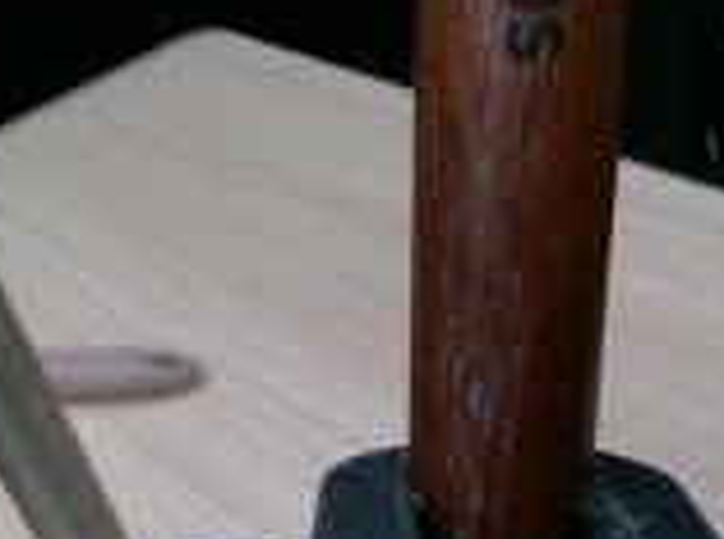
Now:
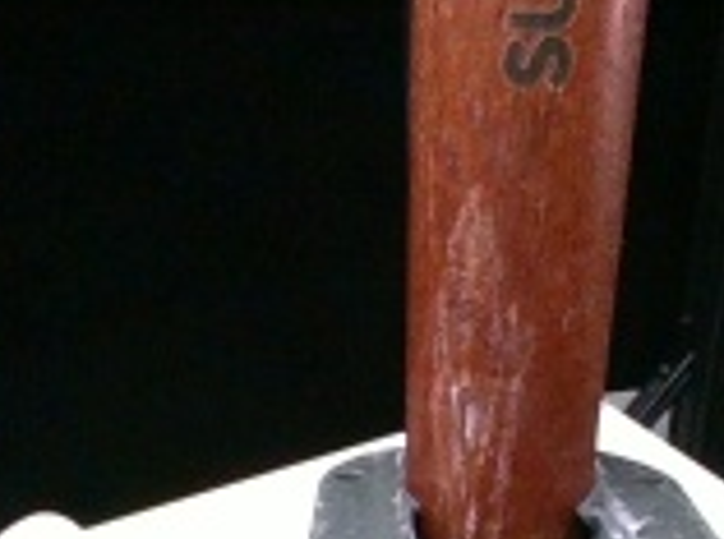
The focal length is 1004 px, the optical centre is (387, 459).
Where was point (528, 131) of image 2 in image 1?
moved
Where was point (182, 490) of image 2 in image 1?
out of view
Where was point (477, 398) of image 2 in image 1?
moved
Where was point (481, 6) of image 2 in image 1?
moved
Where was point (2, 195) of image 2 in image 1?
out of view
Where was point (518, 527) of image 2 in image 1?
moved
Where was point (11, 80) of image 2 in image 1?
out of view
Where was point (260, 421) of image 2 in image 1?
out of view
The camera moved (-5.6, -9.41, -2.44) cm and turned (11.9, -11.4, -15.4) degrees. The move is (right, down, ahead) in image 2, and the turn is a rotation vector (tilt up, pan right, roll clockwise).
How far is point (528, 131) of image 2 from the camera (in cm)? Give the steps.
Same point in image 1: it moved, so can't triangulate
Estimated depth ~ 7.6 cm
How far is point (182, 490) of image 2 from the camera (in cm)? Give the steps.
Same point in image 1: out of view, so can't triangulate
Estimated depth ~ 132.3 cm
